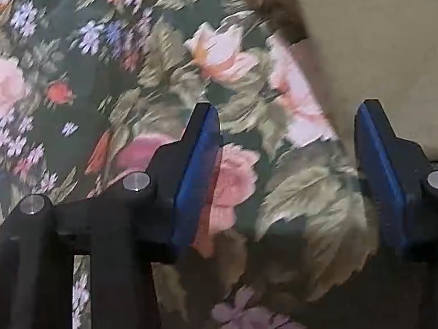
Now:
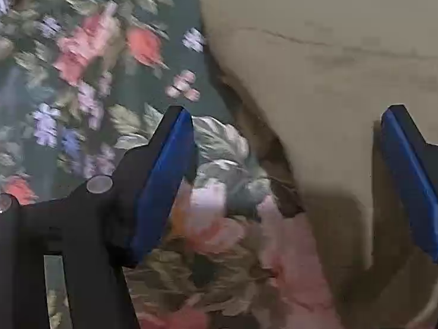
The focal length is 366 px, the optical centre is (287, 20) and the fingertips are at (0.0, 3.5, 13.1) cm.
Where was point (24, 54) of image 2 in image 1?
out of view
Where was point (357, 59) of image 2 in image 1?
out of view
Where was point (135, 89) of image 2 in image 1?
out of view
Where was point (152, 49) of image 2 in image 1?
out of view
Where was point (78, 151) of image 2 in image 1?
[120, 38]
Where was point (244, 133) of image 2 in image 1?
out of view
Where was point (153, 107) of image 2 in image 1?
out of view
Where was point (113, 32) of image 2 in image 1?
out of view
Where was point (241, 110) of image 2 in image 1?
out of view
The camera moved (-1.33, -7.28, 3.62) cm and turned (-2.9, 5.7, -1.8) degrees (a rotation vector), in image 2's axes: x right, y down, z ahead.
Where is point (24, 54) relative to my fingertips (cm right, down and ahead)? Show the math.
Match in image 1: out of view, so can't triangulate
Depth by eye ≈ 20.8 cm
Right of the camera ≈ -18.6 cm
Down from the camera ≈ 2.4 cm
From the fingertips = (right, down, depth) - fingertips = (-18.6, 2.4, 20.8) - (0.0, 3.5, 13.1) = (-18.6, -1.1, 7.7) cm
Is that point where the fingertips would close? no
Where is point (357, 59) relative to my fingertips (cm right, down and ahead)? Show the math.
Match in image 1: out of view, so can't triangulate
Depth by eye ≈ 14.7 cm
Right of the camera = (x - centre x) × depth / focal length = (357 - 287) × 14.7 / 366 = 2.8 cm
Down from the camera = (y - centre y) × depth / focal length = (59 - 20) × 14.7 / 366 = 1.6 cm
From the fingertips = (right, down, depth) - fingertips = (2.8, 1.6, 14.7) - (0.0, 3.5, 13.1) = (2.8, -1.9, 1.6) cm
Is that point where the fingertips would close? no
